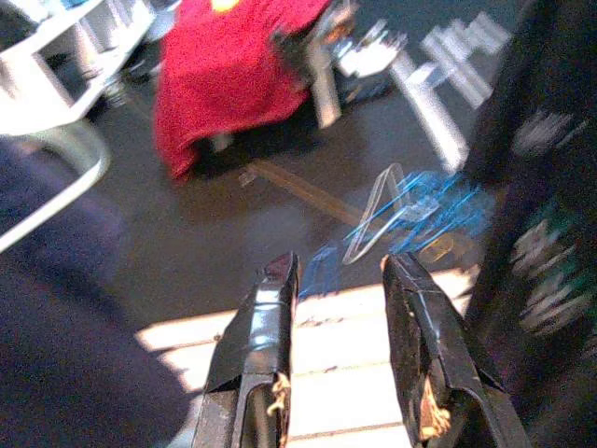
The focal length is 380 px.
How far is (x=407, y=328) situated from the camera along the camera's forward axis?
79 millimetres

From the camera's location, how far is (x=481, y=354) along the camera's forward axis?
0.068 meters

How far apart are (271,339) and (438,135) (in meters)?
1.245

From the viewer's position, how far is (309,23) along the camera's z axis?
1.075 meters

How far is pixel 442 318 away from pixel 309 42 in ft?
3.688

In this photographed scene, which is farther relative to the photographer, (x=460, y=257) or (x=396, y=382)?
(x=460, y=257)

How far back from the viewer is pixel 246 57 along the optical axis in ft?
3.671

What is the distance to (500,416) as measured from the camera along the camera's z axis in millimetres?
61

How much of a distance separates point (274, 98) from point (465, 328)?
3.736ft

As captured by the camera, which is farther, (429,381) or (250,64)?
(250,64)

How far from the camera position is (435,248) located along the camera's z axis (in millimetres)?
938

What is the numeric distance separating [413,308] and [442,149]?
46.17 inches

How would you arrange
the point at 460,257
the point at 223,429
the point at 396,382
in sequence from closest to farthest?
the point at 223,429 → the point at 396,382 → the point at 460,257

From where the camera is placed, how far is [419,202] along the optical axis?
1041mm

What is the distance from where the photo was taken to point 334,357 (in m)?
0.846

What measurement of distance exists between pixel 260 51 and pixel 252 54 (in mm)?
27

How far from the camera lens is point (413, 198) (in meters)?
1.052

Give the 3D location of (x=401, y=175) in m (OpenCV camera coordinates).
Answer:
(0.307, -0.132, 1.123)

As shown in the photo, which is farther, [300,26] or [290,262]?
[300,26]

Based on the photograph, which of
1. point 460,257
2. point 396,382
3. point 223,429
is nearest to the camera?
point 223,429

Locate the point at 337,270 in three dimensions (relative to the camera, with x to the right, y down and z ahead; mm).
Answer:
(99, 131, 970)

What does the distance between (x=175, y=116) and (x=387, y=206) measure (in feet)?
2.294

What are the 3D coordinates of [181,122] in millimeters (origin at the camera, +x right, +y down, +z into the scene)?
(-365, -300, 1167)
